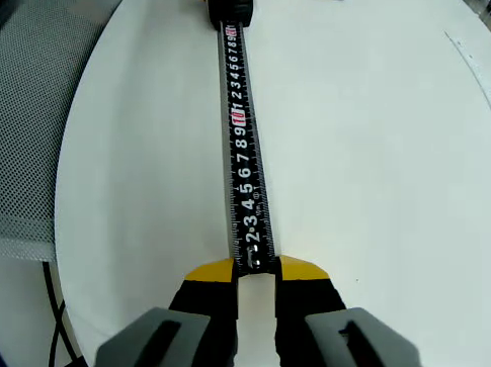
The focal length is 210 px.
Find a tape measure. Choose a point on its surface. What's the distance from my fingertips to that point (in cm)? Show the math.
Where the fingertips would meet: at (265, 256), depth ≈ 12.5 cm
Tape measure: at (253, 253), depth ≈ 11.4 cm
Ahead = object depth - fingertip depth = 11.4 - 12.5 = -1.1 cm
Right of the fingertips ≈ -0.7 cm
Down from the fingertips ≈ -0.8 cm
Straight-line distance = √(ahead² + right² + down²) = √((-1.1)² + (-0.7)² + (-0.8)²) = 1.5 cm
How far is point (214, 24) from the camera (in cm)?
18.9
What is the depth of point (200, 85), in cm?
16.6
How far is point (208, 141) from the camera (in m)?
0.150
